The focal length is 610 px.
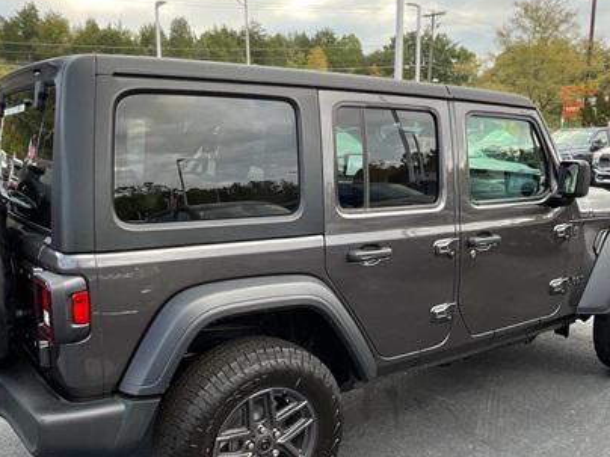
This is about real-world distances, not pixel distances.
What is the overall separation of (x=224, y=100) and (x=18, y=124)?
987 millimetres

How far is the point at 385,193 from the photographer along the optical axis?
9.46 feet

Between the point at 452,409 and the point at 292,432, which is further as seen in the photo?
the point at 452,409

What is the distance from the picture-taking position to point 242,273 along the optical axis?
239cm

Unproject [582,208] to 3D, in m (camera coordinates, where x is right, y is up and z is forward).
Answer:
(1.72, 0.12, 3.81)

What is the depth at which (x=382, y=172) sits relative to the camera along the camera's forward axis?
2.88 metres

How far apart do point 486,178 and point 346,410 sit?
1589 mm

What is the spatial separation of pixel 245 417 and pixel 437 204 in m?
1.40

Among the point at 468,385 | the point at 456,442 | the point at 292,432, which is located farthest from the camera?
the point at 468,385

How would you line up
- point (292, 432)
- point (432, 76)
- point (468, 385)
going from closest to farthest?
point (292, 432) < point (468, 385) < point (432, 76)

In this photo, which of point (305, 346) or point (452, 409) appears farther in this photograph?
point (452, 409)

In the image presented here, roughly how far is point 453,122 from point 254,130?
46.1 inches

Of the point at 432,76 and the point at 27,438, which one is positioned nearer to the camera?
the point at 27,438

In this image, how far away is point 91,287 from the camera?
2086 millimetres

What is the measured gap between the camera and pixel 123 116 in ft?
7.23

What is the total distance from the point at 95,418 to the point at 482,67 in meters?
34.8

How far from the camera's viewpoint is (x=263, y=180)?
2.53m

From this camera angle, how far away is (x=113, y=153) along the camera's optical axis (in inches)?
85.6

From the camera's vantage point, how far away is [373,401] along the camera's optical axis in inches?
148

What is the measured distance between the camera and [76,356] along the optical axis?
6.91 feet

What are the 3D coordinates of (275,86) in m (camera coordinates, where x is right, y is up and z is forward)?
(-0.12, 0.57, 2.55)

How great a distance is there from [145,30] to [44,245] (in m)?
83.6

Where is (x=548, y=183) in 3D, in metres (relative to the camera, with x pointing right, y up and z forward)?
(1.46, 0.27, 3.69)
